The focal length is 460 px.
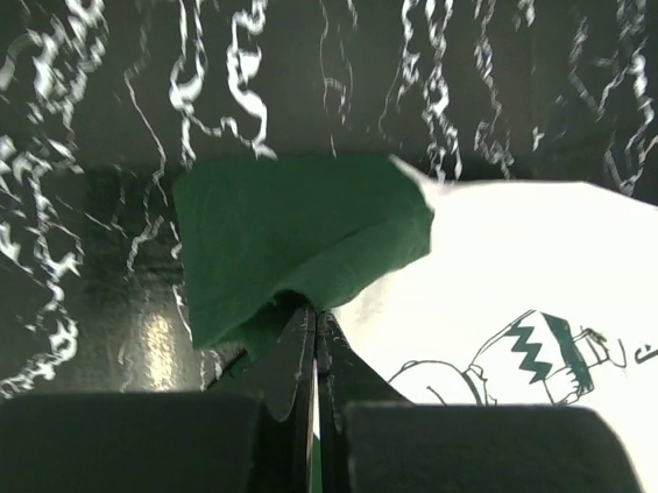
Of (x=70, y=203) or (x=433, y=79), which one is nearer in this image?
(x=70, y=203)

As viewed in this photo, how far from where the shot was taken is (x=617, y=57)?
0.361 m

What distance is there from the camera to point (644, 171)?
36.8cm

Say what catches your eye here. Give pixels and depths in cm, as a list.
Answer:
- green sleeve (301, 232): 32.0 cm

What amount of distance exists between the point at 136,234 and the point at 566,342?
13.18 inches

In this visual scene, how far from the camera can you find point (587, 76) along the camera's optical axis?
1.172ft

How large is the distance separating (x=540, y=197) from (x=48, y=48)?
0.352 metres

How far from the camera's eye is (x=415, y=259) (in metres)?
0.326

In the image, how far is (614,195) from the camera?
33.2cm

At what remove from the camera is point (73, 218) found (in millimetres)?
298

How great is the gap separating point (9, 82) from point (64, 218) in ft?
0.303

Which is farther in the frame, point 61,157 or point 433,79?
point 433,79

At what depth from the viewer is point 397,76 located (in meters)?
0.332

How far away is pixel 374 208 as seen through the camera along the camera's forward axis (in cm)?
32.4

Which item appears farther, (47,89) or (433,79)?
(433,79)

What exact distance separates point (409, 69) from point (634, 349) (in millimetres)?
289

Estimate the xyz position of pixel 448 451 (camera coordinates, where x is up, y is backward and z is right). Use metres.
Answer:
(-0.018, -0.039, 0.010)

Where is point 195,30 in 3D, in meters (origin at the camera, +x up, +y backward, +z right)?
(0.145, -0.307, -0.090)
